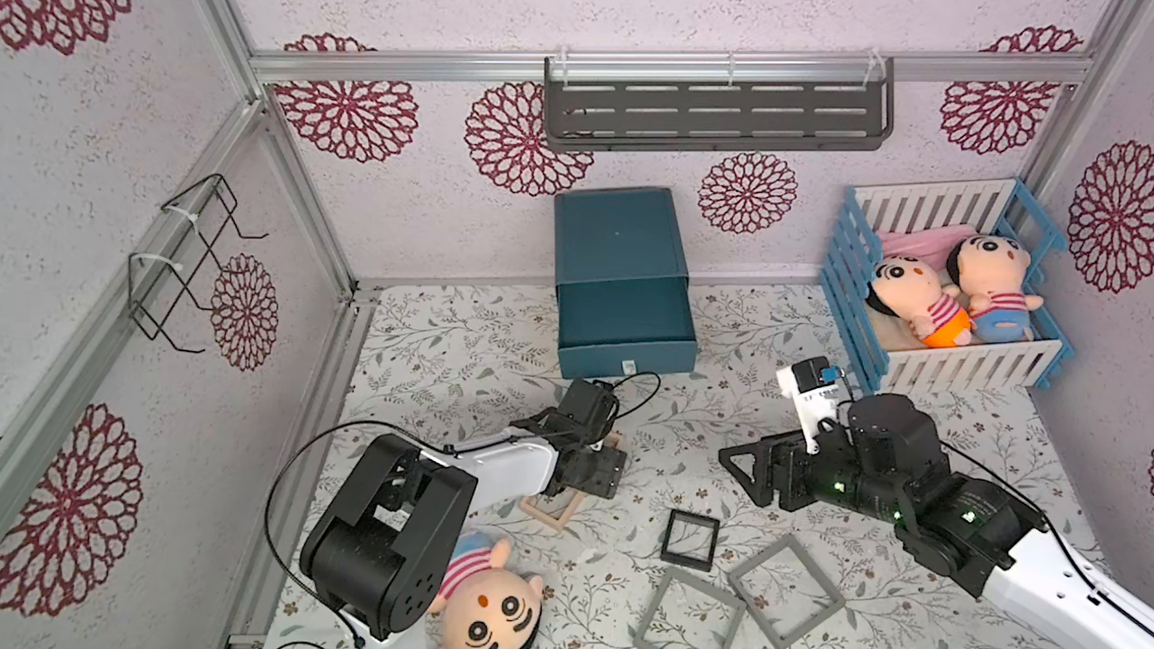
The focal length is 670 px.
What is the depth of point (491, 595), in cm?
79.0
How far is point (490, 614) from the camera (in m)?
0.781
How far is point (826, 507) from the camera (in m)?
0.962
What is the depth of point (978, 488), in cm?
55.7
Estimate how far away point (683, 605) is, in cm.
86.9
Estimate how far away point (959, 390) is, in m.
1.084
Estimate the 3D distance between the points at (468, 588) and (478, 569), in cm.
3.0
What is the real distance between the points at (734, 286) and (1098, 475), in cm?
63.6
